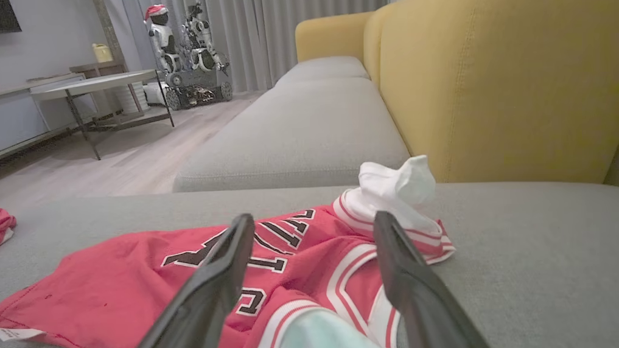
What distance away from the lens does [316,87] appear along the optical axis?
1349mm

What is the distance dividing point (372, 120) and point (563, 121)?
445 millimetres

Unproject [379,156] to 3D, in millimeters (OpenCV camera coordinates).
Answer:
(150, -38, 648)

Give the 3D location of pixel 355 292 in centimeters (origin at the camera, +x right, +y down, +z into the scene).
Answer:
(4.0, 10.3, 25.3)

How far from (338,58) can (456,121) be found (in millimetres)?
2235

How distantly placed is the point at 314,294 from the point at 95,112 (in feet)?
10.383

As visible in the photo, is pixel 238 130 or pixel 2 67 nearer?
pixel 238 130

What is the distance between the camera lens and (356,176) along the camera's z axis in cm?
61.6

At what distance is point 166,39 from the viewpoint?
3431 millimetres

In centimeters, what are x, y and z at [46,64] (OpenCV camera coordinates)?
(-226.5, -94.4, 257.7)

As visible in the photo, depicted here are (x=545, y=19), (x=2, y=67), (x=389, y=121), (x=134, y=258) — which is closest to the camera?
(x=134, y=258)

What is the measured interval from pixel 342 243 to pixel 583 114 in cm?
47.3

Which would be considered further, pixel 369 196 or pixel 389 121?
pixel 389 121

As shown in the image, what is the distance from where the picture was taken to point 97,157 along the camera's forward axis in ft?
6.410

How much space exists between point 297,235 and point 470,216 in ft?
0.702

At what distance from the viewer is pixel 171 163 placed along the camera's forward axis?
175.7 centimetres

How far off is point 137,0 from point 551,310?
453.7 centimetres

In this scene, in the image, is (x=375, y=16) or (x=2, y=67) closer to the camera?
(x=375, y=16)

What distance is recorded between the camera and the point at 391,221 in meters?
0.099

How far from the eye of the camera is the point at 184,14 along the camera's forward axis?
11.788 feet

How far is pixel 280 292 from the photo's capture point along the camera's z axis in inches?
8.34

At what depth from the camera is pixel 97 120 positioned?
8.954 feet

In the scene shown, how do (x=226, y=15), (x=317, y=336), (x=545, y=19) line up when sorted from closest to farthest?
(x=317, y=336), (x=545, y=19), (x=226, y=15)
